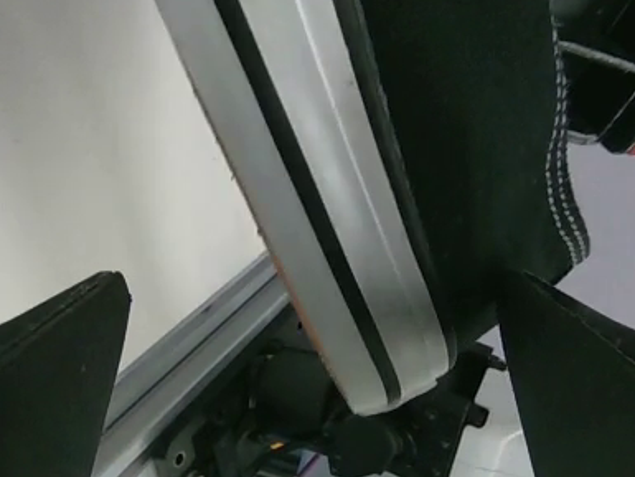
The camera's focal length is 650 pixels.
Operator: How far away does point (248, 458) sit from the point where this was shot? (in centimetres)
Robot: 43.1 centimetres
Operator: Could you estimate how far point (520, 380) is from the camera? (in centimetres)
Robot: 13.5 centimetres
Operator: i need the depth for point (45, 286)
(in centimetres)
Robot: 28.7 centimetres
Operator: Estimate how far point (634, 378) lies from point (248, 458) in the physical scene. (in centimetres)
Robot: 37.7 centimetres
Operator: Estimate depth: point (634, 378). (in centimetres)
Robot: 8.7 centimetres
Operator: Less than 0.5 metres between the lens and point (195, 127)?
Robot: Yes
